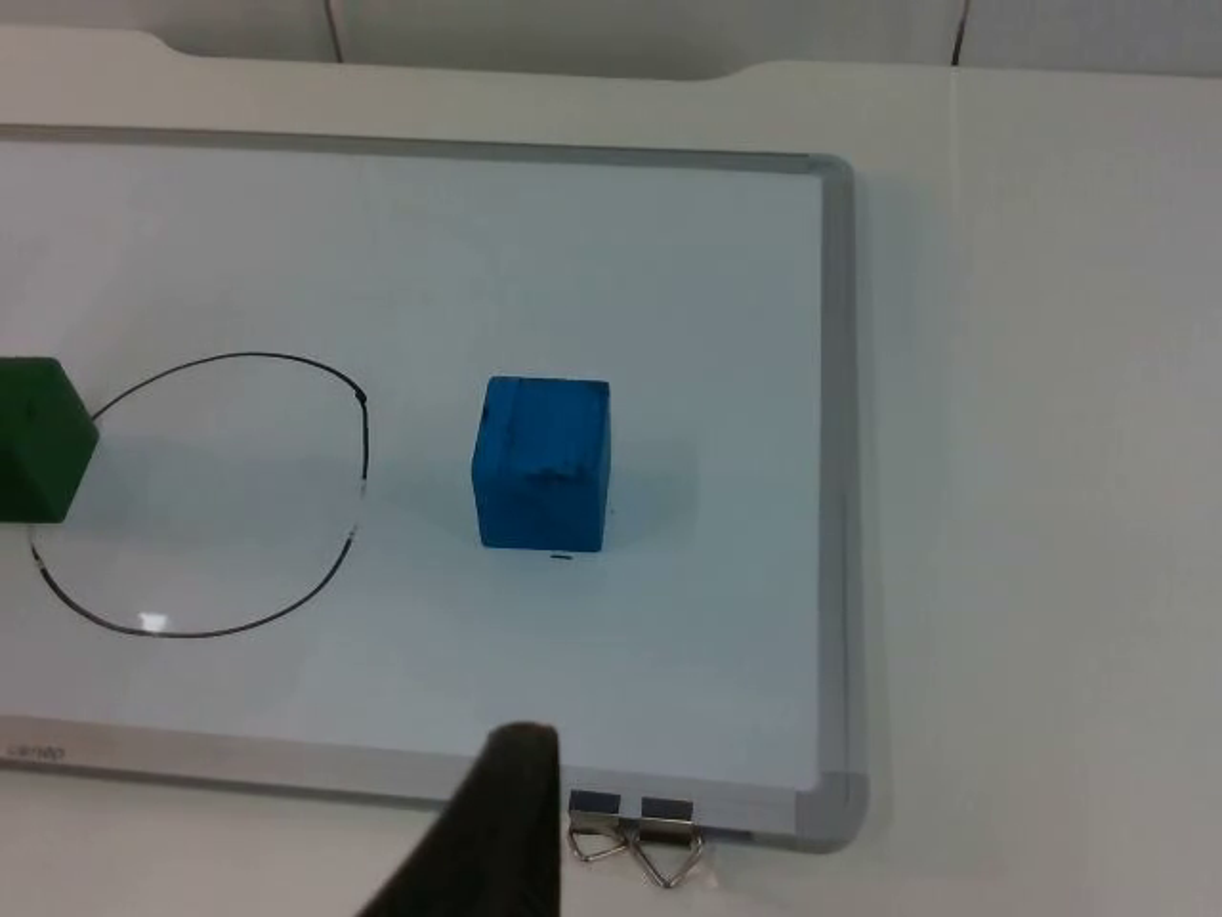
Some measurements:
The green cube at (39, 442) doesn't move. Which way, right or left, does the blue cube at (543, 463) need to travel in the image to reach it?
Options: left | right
left
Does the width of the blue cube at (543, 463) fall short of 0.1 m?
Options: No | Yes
Yes
